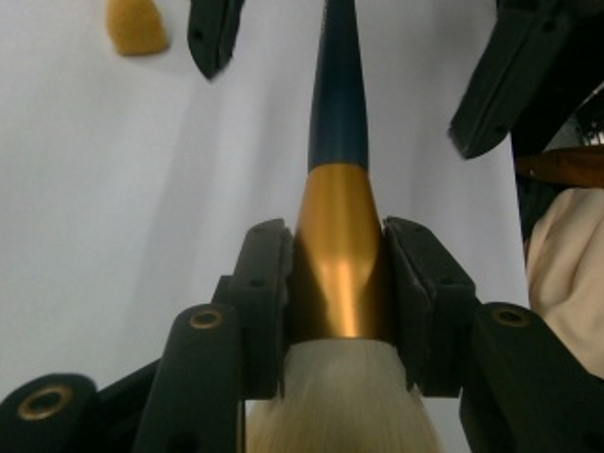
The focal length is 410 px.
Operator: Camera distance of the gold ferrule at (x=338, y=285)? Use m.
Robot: 0.079 m
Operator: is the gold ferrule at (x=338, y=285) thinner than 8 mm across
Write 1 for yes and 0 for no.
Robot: 0
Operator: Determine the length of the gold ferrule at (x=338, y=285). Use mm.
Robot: 36 mm
